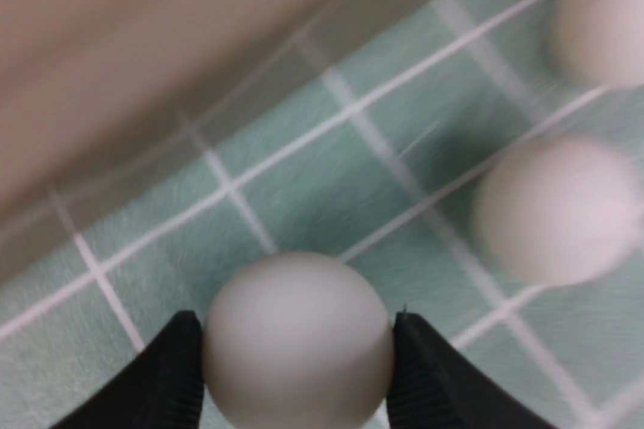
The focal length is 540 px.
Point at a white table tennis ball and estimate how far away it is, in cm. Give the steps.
Position in the image: (557, 203)
Opposite edges: (558, 138), (558, 284)
Size in the image = 284 - 138 = 146 px
Actual size ≈ 3.8 cm
Depth = focal length * actual size / size in the image = 540 * 3.8 / 146 = 14.1 cm
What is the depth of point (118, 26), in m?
0.18
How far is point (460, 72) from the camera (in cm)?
18.4
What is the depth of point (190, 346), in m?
0.10
